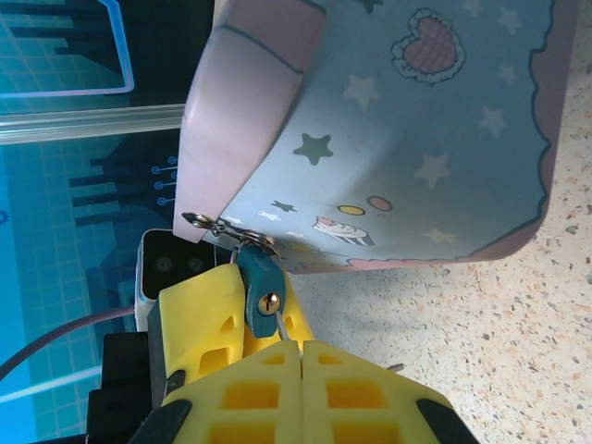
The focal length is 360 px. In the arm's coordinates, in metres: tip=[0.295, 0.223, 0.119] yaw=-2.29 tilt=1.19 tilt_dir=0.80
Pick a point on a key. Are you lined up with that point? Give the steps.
Key: at (282, 324)
Spot straight below the gripper: (581, 274)
Gap right in the picture ≈ -0.028 m
Gap up in the picture ≈ -0.012 m
Picture right, in the arm's axes = (cos(yaw), sin(yaw)) = (cos(-2.29), sin(-2.29)) = (-0.659, -0.752)
Picture up, in the arm's axes = (-sin(yaw), cos(yaw)) = (0.752, -0.659)
Move = gap right * picture right + gap up * picture up = -0.028 * (-0.659, -0.752) + (-0.012) * (0.752, -0.659) = (0.009, 0.029) m
Target = tip + move = (0.295, 0.223) + (0.009, 0.029) = (0.304, 0.252) m
Distance to move = sqrt(0.009^2 + 0.029^2) = 0.030 m
Lined up (within 0.02 m)? 0.030 >= 0.02, so no
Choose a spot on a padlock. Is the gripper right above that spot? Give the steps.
Padlock: at (258, 275)
Spot straight below the gripper: (581, 274)
Gap right in the picture ≈ -0.033 m
Gap up in the picture ≈ 0.007 m
Picture right, in the arm's axes = (cos(yaw), sin(yaw)) = (cos(-2.29), sin(-2.29)) = (-0.659, -0.752)
Picture up, in the arm's axes = (-sin(yaw), cos(yaw)) = (0.752, -0.659)
Move = gap right * picture right + gap up * picture up = -0.033 * (-0.659, -0.752) + 0.007 * (0.752, -0.659) = (0.027, 0.020) m
Target = tip + move = (0.295, 0.223) + (0.027, 0.020) = (0.322, 0.243) m
Distance to move = sqrt(0.027^2 + 0.020^2) = 0.034 m
Lined up (within 0.02 m)? 0.034 >= 0.02, so no
